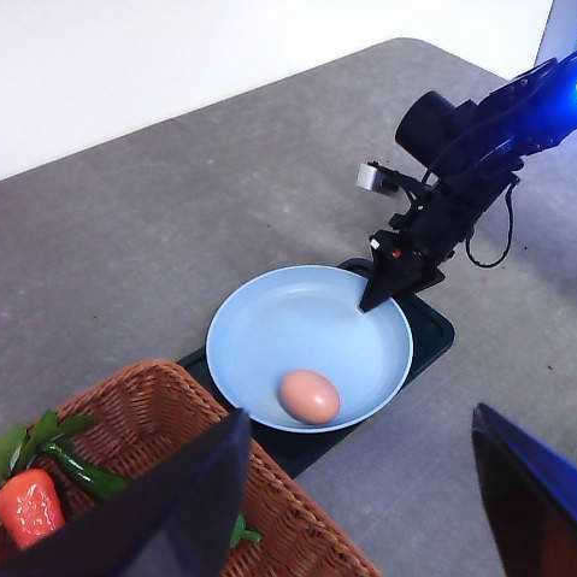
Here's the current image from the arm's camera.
I'm about to grab the pinkish-brown egg. How wide is it? Tell me briefly. -> 6.2 cm
In this image, which is closer: the flat black tray or the orange carrot? Answer in a sentence. -> The orange carrot is nearer.
Along the viewing direction, how far away is the light-blue plate? Answer in a sentence. -> The depth is 58.9 cm.
